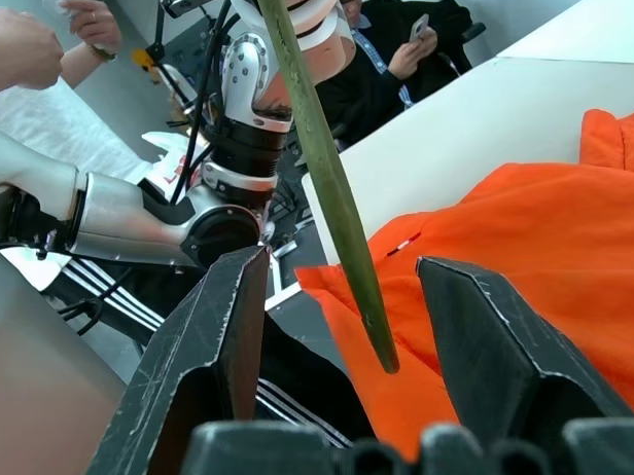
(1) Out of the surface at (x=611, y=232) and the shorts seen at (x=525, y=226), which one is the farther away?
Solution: the shorts seen at (x=525, y=226)
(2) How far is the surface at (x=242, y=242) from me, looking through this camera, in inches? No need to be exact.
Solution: 14 inches
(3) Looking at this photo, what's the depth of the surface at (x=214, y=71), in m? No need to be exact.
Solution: 0.30 metres
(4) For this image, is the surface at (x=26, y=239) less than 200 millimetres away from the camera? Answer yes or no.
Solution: no
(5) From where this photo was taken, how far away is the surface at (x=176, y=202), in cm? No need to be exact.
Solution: 34 centimetres
